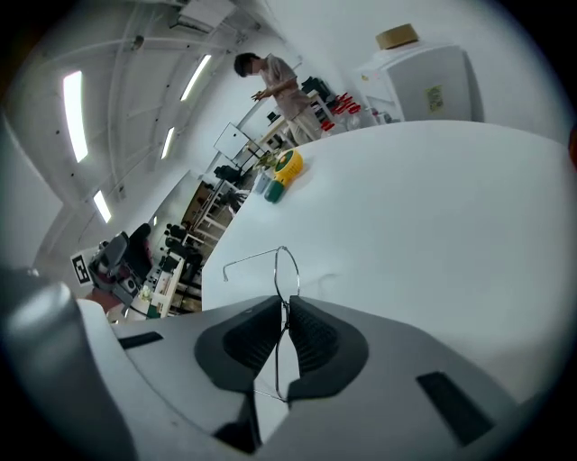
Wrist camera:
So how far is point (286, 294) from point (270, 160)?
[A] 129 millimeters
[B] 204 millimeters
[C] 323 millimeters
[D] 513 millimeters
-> [C] 323 millimeters
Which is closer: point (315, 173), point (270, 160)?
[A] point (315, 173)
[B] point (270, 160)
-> [A] point (315, 173)
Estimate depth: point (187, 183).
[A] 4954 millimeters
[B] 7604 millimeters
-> [A] 4954 millimeters
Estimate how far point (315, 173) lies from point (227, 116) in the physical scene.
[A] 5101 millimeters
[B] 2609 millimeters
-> [A] 5101 millimeters
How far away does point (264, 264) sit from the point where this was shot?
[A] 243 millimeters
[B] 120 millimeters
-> [A] 243 millimeters
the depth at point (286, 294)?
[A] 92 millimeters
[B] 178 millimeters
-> [B] 178 millimeters
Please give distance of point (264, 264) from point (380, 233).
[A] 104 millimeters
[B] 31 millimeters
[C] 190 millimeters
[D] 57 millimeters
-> [C] 190 millimeters
